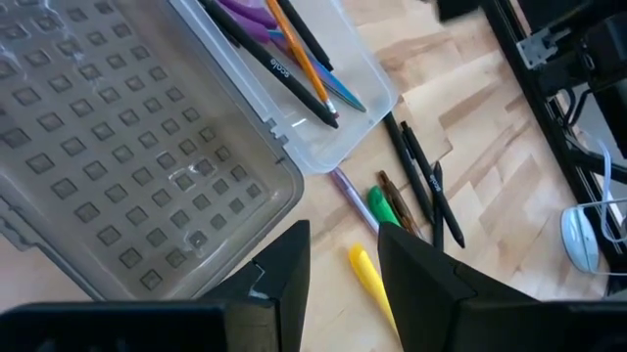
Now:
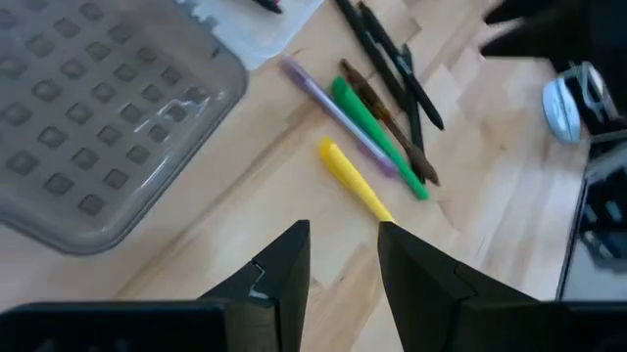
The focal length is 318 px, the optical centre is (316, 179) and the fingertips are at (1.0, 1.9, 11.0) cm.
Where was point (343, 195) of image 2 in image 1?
[362, 299]
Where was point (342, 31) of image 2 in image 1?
[385, 147]
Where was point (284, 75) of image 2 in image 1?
[330, 181]
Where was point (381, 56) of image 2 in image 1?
[415, 170]
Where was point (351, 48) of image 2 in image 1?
[390, 162]
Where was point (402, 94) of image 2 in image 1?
[429, 207]
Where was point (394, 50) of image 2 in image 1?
[427, 166]
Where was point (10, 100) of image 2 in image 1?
[114, 181]
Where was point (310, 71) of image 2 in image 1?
[352, 179]
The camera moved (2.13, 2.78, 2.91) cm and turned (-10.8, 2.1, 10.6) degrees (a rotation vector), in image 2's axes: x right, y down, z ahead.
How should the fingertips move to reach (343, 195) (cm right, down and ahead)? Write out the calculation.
In image 1: (362, 299)
Lens distortion: small
Without the rotation = (362, 299) rotated by (10.8, -2.1, -10.6) degrees = (363, 226)
Shift in y = 226 - 195 = 31 px
Pixels from centre = 226 - 179 = 47 px
Depth = (focal length * move down - pixels from centre * move ahead) / shift = (318 * 2.78 - 47 * 2.91) / 31 = (884.04 - 136.77) / 31 = 747.27 / 31 = 24.1 cm
Right of the camera = (x - centre x) * depth / focal length = (343 - 316) * 24.1 / 318 = 2.0 cm
Down from the camera = (y - centre y) * depth / focal length = (195 - 179) * 24.1 / 318 = 1.2 cm
From the fingertips = (right, down, depth) - fingertips = (2.0, 1.2, 24.1) - (1.0, 1.9, 11.0) = (1.0, -0.7, 13.1) cm
Between the fingers? no
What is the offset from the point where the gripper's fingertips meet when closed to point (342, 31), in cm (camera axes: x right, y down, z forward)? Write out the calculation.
In image 1: (385, 147)
Lens distortion: small
Without the rotation = (385, 147) rotated by (10.8, -2.1, -10.6) degrees = (363, 74)
Shift in y = 74 - 31 = 43 px
Pixels from centre = 74 - 179 = -105 px
Depth = (focal length * move down - pixels from centre * move ahead) / shift = (318 * 2.78 - (-105) * 2.91) / 43 = (884.04 - (-305.55)) / 43 = 1189.59 / 43 = 27.7 cm
Right of the camera = (x - centre x) * depth / focal length = (342 - 316) * 27.7 / 318 = 2.3 cm
Down from the camera = (y - centre y) * depth / focal length = (31 - 179) * 27.7 / 318 = -12.9 cm
From the fingertips = (right, down, depth) - fingertips = (2.3, -12.9, 27.7) - (1.0, 1.9, 11.0) = (1.3, -14.8, 16.7) cm
Between the fingers? no
